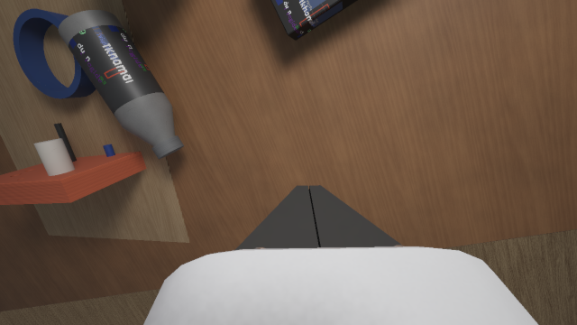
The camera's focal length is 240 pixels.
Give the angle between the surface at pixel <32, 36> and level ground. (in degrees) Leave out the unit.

90

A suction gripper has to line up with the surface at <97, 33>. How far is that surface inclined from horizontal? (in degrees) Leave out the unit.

47

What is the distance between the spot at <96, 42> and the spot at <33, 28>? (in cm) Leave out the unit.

13.1

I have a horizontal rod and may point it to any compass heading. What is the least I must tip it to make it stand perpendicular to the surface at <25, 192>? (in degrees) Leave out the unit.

90

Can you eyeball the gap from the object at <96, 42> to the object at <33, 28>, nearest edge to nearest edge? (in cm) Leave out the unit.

0.6

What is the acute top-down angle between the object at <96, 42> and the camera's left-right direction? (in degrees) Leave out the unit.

61

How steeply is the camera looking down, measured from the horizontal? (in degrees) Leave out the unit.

67

